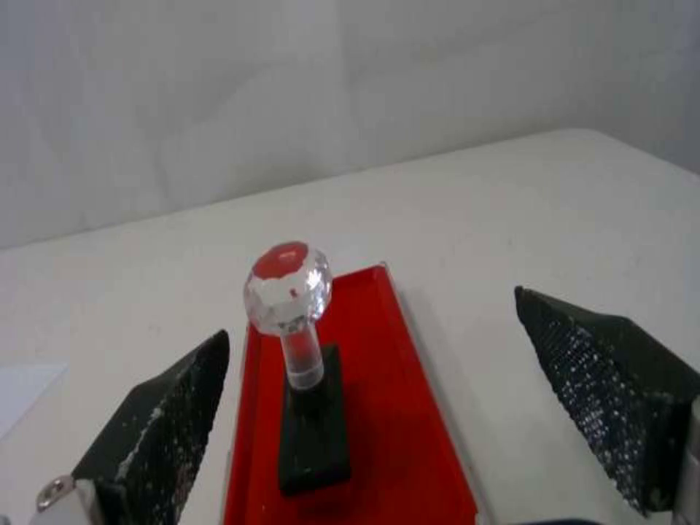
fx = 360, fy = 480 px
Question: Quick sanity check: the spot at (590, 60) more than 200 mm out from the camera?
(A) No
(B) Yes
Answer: (B) Yes

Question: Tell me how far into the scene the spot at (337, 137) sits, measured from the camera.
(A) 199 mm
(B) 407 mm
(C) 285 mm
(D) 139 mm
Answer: (B) 407 mm

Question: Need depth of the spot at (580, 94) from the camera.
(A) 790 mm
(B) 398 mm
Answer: (B) 398 mm

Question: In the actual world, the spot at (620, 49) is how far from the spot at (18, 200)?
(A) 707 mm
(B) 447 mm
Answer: (A) 707 mm

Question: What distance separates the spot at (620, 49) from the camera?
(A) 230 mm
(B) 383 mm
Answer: (B) 383 mm

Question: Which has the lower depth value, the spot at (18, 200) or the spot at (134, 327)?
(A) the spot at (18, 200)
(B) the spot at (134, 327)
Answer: (B) the spot at (134, 327)

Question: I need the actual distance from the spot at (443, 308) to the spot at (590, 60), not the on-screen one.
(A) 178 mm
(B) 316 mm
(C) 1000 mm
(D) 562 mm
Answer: (B) 316 mm

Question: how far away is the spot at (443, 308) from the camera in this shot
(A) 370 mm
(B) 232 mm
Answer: (B) 232 mm

